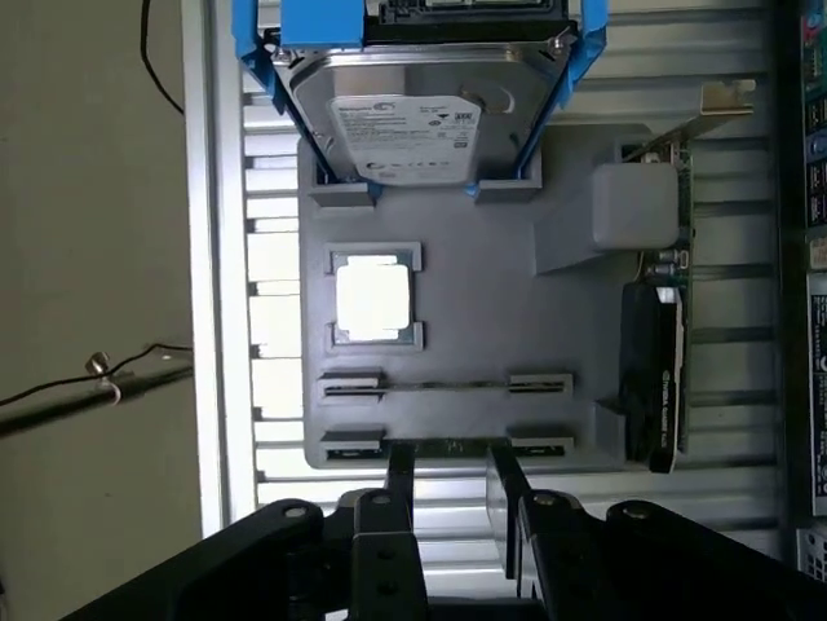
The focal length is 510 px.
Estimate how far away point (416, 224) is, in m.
0.309
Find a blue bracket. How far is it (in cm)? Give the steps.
Position in the image: (339, 23)
Endpoints: (282, 24), (363, 24)
Span in pixels = 363 - 282 = 81 px
Actual span: about 2.5 cm
Distance = focal length * actual span / span in pixels = 510 * 2.5 / 81 = 15.7 cm
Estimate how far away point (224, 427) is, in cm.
32.6
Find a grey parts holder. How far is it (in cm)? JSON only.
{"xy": [569, 324], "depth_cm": 30.6}
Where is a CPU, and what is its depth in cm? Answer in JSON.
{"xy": [375, 299], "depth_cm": 29.6}
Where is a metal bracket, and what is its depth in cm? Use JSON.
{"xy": [719, 108], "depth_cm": 18.7}
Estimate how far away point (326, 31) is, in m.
0.155
